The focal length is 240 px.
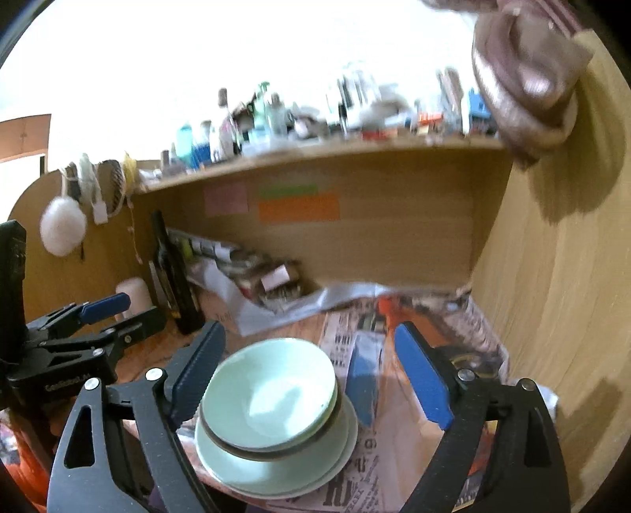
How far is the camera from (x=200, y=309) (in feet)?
1.700

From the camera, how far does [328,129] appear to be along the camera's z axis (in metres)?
0.304

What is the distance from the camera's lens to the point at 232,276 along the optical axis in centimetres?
53.9

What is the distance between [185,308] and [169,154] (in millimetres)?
349

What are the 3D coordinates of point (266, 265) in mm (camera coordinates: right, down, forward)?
(-101, 9, 591)

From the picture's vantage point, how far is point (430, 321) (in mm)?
450

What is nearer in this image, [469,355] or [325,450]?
[325,450]

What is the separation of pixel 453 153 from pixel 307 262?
1.422 feet

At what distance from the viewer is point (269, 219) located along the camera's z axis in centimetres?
60.0

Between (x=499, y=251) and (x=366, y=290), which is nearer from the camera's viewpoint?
(x=499, y=251)

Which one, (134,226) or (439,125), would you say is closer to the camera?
(439,125)

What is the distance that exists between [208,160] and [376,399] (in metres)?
0.490

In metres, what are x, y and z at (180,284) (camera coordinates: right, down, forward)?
(-0.275, 0.049, 0.475)

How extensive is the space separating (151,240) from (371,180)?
0.551 meters

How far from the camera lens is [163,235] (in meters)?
0.457

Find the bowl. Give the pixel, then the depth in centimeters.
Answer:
(272, 391), 25.6 centimeters

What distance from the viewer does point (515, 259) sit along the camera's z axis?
0.846ft

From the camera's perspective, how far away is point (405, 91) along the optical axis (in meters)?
0.418
